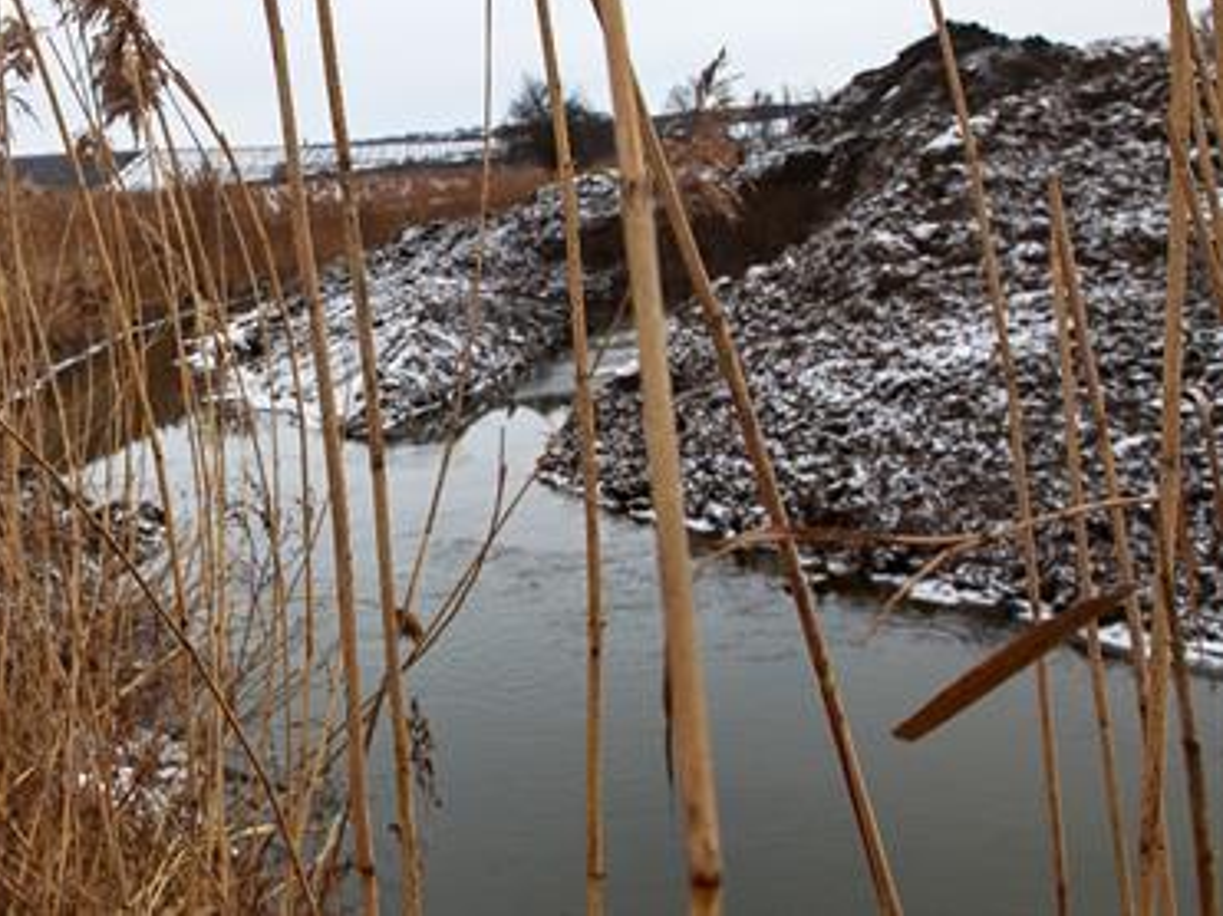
Weighing the dry reed stalk @ [1007, 663] against point [707, 143] for camera distance, the nearer is the dry reed stalk @ [1007, 663].
A straight line from the dry reed stalk @ [1007, 663] to point [707, 143] would be 0.50 meters long.
